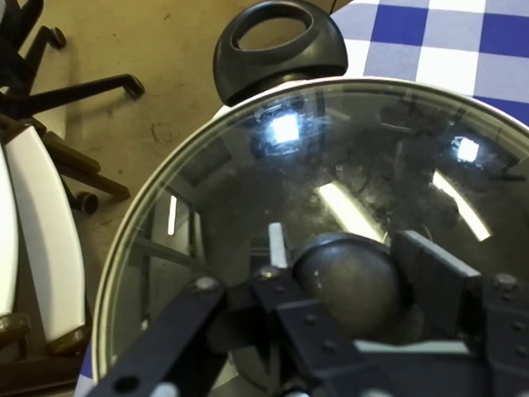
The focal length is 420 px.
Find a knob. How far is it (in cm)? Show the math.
Pixel: (352, 284)
Endpoints: (315, 237), (398, 322)
Span in pixels = sqrt((398 - 315)^2 + (322 - 237)^2) = 119 px
Actual span: about 4.2 cm
Distance from the camera = focal length * actual span / span in pixels = 420 * 4.2 / 119 = 14.8 cm
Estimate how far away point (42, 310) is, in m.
0.665
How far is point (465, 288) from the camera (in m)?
0.119
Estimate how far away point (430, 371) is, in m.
0.091
